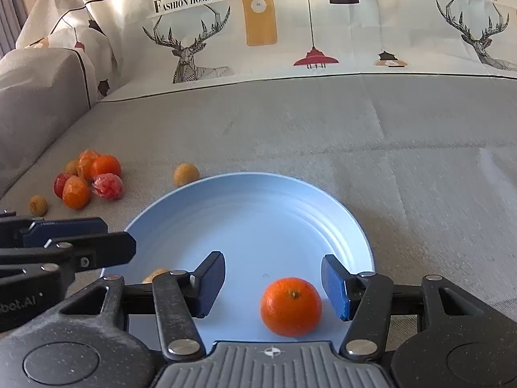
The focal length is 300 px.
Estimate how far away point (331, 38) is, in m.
0.521
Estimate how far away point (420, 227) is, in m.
0.232
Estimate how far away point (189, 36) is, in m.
0.555
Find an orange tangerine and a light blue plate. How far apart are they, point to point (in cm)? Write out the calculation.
Orange tangerine: at (290, 306), depth ≈ 16.7 cm
Light blue plate: at (252, 213), depth ≈ 26.2 cm
Offset across the image ≈ 5.5 cm
Depth offset = 26.2 - 16.7 = 9.5 cm
Straight-line distance = √(offset across the image² + depth offset²) = √(5.5² + 9.5²) = 11.0 cm
